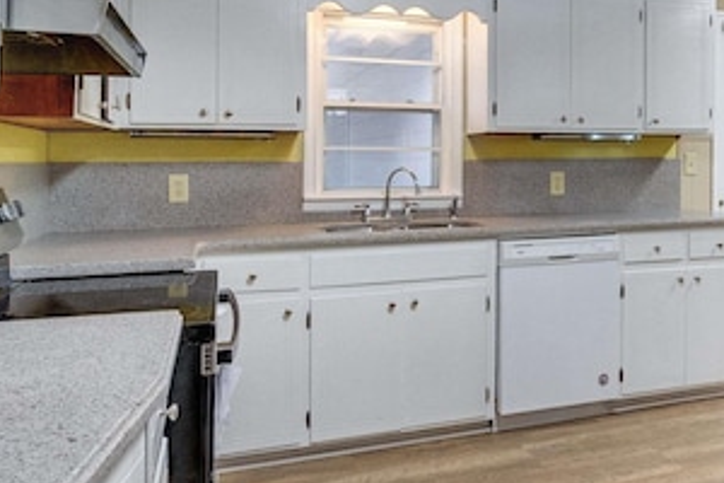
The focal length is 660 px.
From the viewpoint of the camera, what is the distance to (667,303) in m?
3.13

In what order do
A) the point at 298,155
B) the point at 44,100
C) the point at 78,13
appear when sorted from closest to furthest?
1. the point at 78,13
2. the point at 44,100
3. the point at 298,155

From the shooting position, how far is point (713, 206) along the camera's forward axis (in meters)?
3.82

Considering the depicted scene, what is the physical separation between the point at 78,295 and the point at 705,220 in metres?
2.78

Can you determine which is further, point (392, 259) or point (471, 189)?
point (471, 189)

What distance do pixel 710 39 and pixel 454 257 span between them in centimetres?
196

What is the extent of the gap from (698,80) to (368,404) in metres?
2.43

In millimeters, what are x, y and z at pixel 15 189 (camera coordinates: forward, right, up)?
(2516, -1226, 206)

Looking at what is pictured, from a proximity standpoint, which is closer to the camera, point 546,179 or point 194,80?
point 194,80

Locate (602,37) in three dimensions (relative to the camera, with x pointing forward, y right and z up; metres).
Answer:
(3.19, 1.25, 1.06)

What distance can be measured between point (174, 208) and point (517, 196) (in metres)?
1.73

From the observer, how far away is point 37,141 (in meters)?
2.83

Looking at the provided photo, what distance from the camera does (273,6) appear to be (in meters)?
2.84

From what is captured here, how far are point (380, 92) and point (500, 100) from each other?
628 millimetres

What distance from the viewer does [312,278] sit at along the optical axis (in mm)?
2722

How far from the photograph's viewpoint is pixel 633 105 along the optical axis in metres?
3.28

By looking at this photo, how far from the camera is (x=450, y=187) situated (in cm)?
341

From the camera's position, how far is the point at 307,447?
2816 millimetres

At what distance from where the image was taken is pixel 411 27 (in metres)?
3.29

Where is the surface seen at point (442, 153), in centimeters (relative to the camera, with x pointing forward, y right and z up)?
(341, 44, 48)

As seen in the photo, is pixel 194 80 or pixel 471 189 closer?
pixel 194 80

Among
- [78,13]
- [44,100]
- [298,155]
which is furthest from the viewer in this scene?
[298,155]

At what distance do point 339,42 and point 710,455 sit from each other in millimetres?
2501
